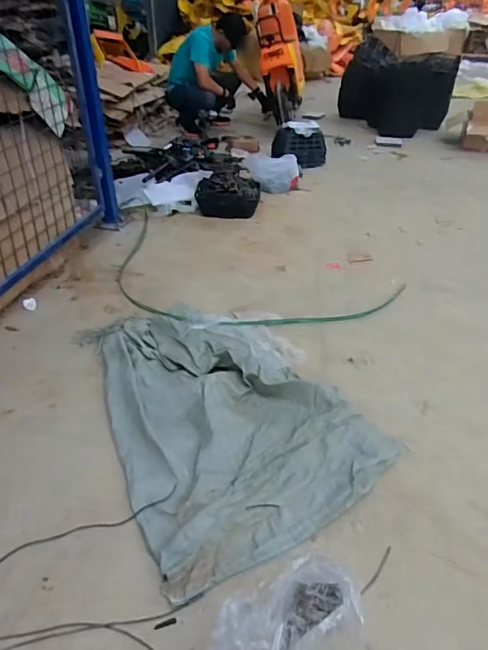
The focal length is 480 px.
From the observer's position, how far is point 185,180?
251.1 centimetres

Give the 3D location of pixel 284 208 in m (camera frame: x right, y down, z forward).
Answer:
(0.207, -0.594, 2.435)

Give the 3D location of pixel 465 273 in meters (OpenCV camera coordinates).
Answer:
(0.877, -0.203, 1.891)

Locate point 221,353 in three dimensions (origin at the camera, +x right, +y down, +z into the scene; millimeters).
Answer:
(-64, 81, 1374)

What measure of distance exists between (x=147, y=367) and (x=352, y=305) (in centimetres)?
76.1

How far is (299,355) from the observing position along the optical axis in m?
1.416

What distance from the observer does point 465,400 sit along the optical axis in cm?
132.8

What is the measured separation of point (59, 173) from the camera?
71.98 inches

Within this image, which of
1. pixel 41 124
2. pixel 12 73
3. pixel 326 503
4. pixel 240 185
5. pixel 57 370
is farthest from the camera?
pixel 240 185

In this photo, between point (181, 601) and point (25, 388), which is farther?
point (25, 388)

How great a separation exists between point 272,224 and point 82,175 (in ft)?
2.872

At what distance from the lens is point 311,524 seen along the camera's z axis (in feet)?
3.311

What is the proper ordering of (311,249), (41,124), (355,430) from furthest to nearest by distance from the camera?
(311,249)
(41,124)
(355,430)

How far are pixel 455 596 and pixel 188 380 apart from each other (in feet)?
2.516

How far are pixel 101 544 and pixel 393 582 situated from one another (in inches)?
22.46

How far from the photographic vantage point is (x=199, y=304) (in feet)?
5.587

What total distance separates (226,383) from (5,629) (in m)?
0.687

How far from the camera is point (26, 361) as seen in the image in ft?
4.560

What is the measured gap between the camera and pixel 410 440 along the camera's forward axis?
1.207m

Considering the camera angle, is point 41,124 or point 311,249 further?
point 311,249

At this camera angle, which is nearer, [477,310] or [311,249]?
[477,310]

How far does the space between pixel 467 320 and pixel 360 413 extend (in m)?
0.609

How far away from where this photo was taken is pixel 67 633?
2.698 feet
